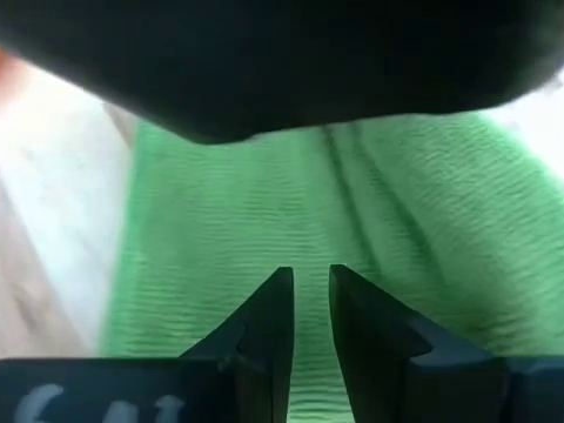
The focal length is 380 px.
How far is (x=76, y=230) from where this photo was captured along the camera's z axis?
0.114 metres

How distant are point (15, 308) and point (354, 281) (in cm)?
9.2

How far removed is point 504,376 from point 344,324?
2.10 inches

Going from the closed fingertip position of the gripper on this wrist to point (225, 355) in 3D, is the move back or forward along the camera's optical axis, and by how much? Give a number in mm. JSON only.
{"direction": "back", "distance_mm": 52}

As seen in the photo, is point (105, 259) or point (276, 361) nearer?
point (276, 361)

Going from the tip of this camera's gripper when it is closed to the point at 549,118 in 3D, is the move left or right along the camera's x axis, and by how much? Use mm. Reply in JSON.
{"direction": "right", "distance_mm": 98}

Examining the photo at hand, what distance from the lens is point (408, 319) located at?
0.070 m

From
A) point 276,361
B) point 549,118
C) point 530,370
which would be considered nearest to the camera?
point 530,370

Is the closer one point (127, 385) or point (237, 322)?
point (127, 385)

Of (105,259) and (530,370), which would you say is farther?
(105,259)

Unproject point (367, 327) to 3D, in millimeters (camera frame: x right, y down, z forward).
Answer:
(16, 22, 73)

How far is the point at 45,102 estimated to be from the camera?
0.406 ft

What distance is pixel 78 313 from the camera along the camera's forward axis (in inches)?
4.09

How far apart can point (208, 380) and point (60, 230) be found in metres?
0.100

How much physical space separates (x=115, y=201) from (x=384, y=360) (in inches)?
3.62

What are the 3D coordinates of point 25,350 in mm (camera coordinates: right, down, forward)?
(-67, 37, 97)

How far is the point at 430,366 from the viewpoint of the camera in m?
0.052

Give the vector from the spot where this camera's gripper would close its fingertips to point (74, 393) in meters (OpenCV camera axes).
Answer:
(-0.028, -0.003, -0.074)

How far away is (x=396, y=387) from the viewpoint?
0.061 meters

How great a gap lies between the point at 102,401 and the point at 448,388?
0.126 ft

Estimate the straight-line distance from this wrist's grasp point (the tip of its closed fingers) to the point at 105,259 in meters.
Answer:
0.061

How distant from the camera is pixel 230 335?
6.4 centimetres

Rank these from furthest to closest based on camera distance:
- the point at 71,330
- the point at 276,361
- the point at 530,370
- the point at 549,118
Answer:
the point at 549,118 > the point at 71,330 > the point at 276,361 > the point at 530,370

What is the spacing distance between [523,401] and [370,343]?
0.121 ft

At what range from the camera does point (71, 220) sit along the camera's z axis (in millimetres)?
115

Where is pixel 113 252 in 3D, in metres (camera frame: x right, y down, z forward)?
(-0.051, 0.012, 0.113)

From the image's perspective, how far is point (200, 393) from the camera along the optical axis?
1.38 inches
